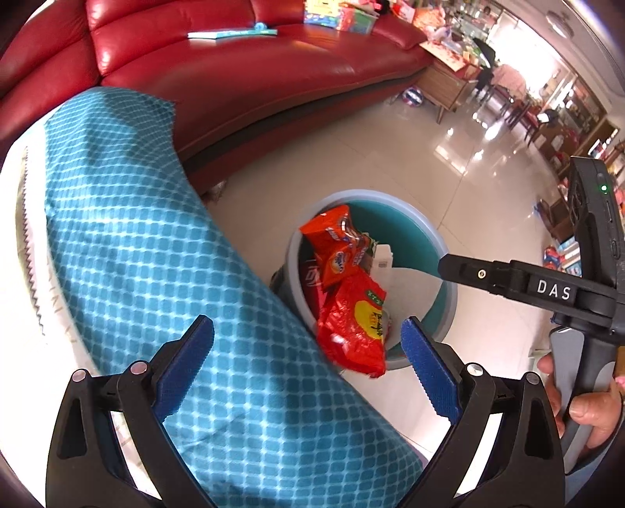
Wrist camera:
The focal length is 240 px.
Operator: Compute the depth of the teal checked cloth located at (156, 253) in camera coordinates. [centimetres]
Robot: 15.6 cm
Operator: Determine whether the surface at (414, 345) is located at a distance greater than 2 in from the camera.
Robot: yes
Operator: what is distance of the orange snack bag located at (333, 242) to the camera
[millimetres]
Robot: 283 mm
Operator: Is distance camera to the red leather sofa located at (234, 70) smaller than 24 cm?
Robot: no
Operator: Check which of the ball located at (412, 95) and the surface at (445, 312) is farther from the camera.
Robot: the ball located at (412, 95)
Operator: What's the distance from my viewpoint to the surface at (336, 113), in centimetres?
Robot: 82.2 cm
